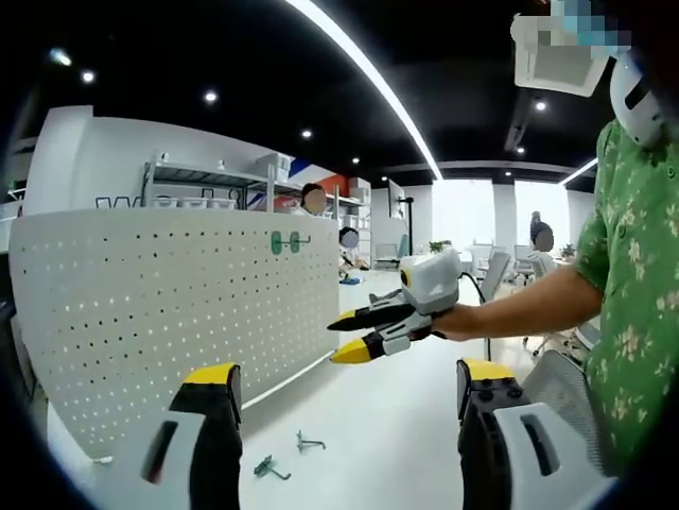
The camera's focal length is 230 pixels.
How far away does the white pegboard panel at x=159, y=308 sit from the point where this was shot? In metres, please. 0.23
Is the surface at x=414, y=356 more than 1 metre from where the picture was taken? no
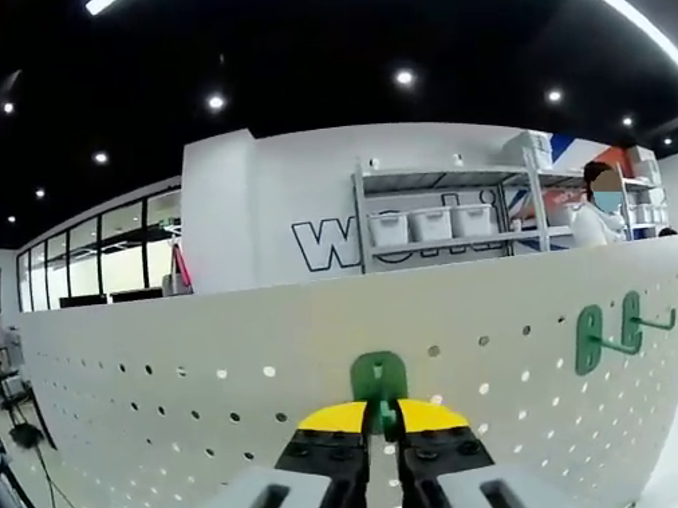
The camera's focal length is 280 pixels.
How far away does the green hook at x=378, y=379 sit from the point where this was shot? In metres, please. 0.12
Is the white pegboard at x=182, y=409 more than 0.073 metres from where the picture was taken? yes
